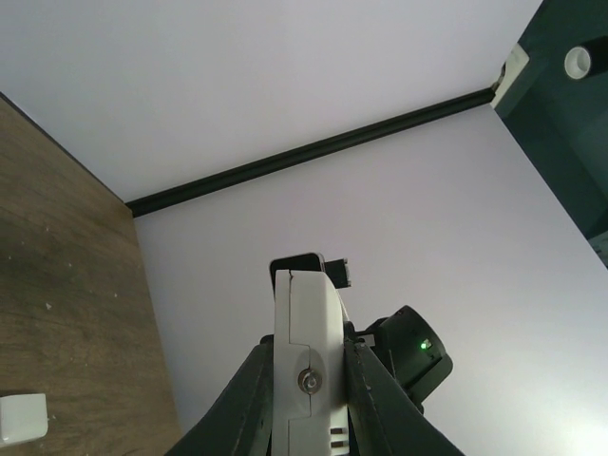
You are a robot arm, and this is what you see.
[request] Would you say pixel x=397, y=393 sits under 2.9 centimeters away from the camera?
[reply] no
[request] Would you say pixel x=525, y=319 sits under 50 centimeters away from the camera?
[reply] no
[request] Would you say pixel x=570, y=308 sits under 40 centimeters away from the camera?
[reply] no
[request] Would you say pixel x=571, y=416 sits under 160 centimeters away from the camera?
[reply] yes
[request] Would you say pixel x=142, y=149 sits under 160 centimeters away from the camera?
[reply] yes
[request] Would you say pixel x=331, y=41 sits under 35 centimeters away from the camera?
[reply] no
